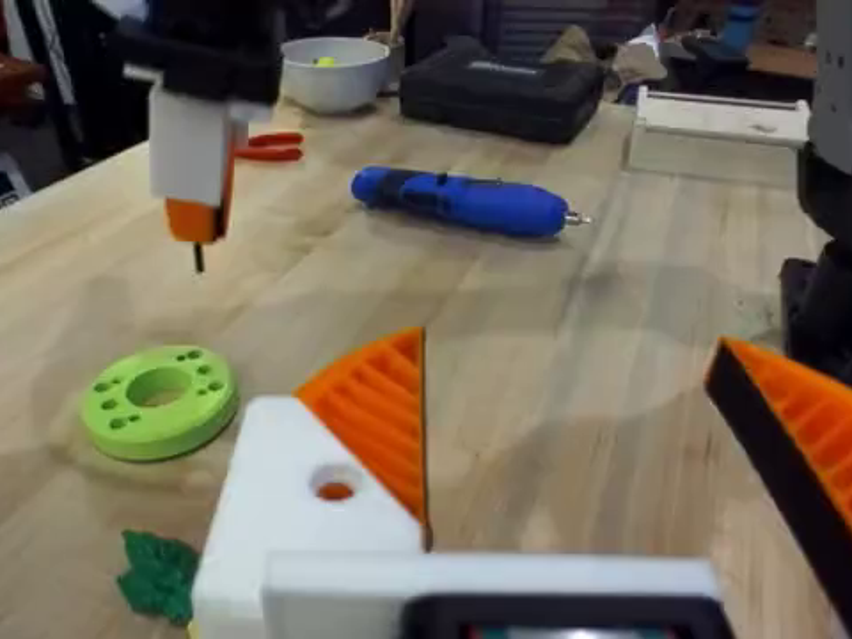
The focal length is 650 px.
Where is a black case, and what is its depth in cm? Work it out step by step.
Position in the image: (464, 89)
Edge pixels: (403, 76), (596, 107)
Span in pixels = √((596 - 403)² + (107 - 76)²) = 195 px
True span ≈ 24.6 cm
Depth = focal length · true span / span in pixels = 650 · 24.6 / 195 = 82.0 cm
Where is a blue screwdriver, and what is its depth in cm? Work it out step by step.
Position in the image: (515, 210)
Edge pixels: (354, 182), (588, 221)
Span in pixels = √((588 - 354)² + (221 - 182)²) = 237 px
True span ≈ 22.7 cm
Depth = focal length · true span / span in pixels = 650 · 22.7 / 237 = 62.3 cm
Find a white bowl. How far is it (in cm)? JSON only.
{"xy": [331, 89], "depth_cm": 81.7}
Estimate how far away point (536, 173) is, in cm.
71.5
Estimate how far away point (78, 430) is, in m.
0.39
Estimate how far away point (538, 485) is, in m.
0.36
